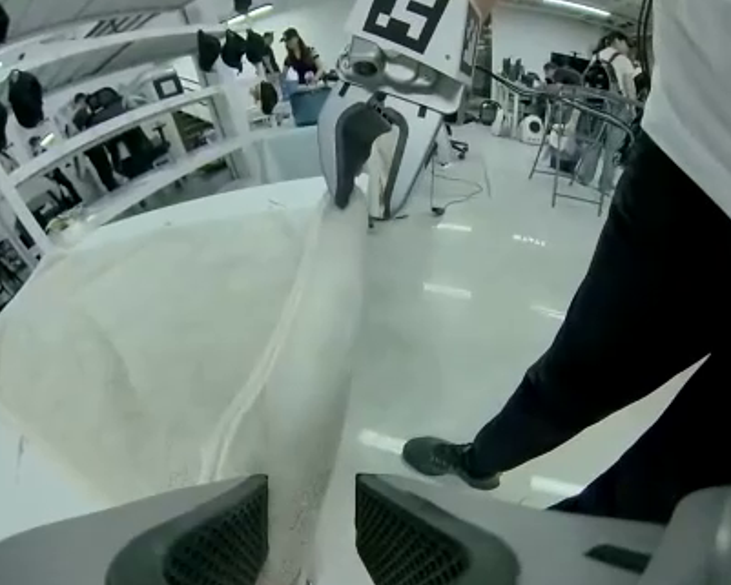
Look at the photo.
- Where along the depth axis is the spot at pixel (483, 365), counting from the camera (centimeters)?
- 103.8 centimeters
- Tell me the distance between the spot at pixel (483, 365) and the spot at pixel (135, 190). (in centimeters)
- 185.2 centimeters
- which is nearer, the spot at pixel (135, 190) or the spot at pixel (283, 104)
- the spot at pixel (135, 190)
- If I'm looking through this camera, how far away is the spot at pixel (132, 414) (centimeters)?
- 12.1 centimeters
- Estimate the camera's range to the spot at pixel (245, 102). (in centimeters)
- 221.4 centimeters
